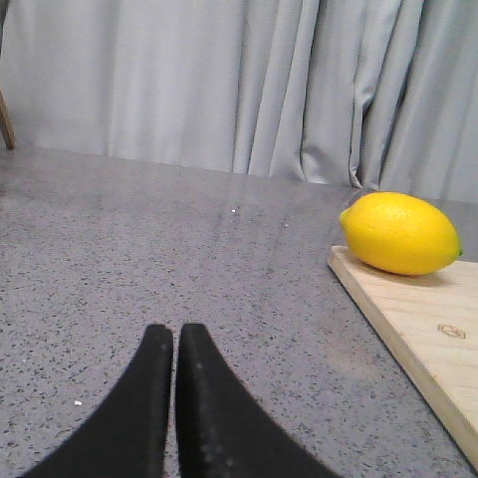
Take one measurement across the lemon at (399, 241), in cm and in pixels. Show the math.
Actual size ≈ 6.4 cm
Opposite edges: (394, 273), (407, 195)
Size in the image = √((407 - 394)² + (273 - 195)²) = 79 px
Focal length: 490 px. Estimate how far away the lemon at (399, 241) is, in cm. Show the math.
Depth = focal length · actual size / size in the image = 490 · 6.4 / 79 = 39.7 cm
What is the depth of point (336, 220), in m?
0.60
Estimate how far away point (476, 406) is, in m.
0.24
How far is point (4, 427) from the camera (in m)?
0.22
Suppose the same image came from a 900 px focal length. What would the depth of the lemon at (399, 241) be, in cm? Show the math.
Depth = focal length · actual size / size in the image = 900 · 6.4 / 79 = 72.9 cm
